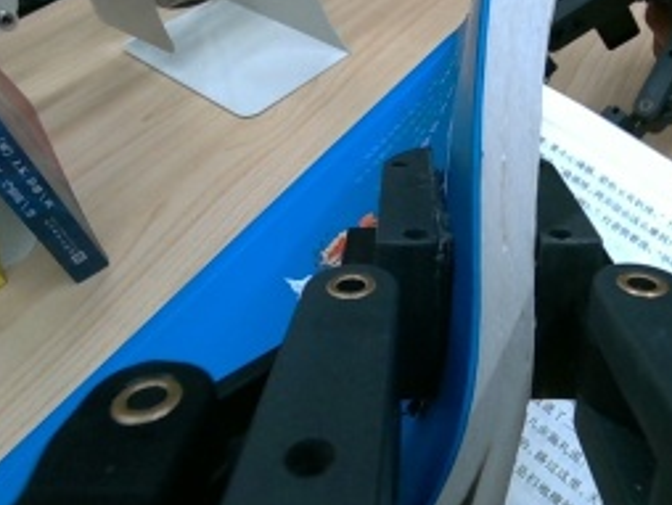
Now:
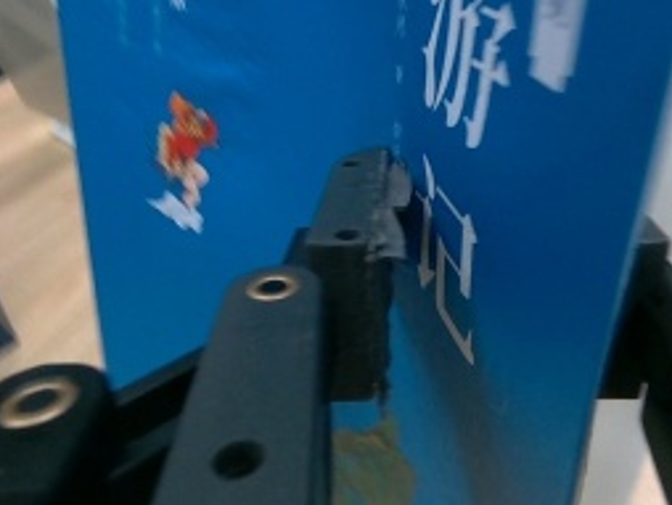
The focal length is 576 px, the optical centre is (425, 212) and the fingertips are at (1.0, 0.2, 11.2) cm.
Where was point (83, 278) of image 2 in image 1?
[170, 202]
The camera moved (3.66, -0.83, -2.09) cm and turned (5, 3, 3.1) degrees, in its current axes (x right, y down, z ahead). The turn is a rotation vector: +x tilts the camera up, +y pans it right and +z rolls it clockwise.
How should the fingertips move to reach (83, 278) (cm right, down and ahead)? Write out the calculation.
Match in image 1: (170, 202)
Lens distortion: small
Without the rotation = (170, 202) rotated by (-5, -3, -3.1) degrees = (133, 268)
Shift in x = 133 - 83 = 50 px
Pixels from centre = 133 - 425 = -292 px
Depth = (focal length × move right - pixels from centre × move ahead) / shift = (576 × 3.66 - (-292) × (-2.09)) / 50 = (2108.16 - 610.28) / 50 = 1497.88 / 50 = 30.0 cm
Right of the camera ≈ -18.0 cm
Down from the camera ≈ 3.5 cm
Offset = (right, down, depth) - fingertips = (-18.0, 3.5, 30.0) - (1.0, 0.2, 11.2) = (-19.0, 3.3, 18.8) cm
Between the fingers? no
